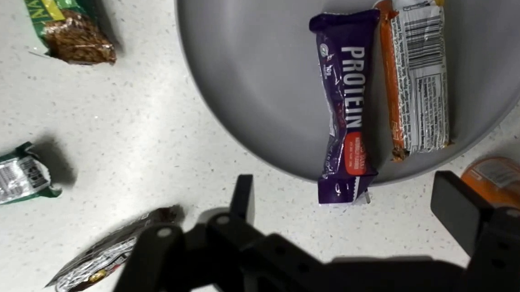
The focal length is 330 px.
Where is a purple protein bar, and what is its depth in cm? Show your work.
Position in the image: (345, 31)
Edge pixels: (343, 14), (353, 200)
Size in the image = sqrt((353 - 343)**2 + (200 - 14)**2) = 186 px
Real size ~ 13.5 cm
Depth = focal length * real size / size in the image = 330 * 13.5 / 186 = 24.0 cm
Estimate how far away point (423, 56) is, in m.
0.231
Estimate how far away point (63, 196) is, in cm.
29.6
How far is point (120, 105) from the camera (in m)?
0.269
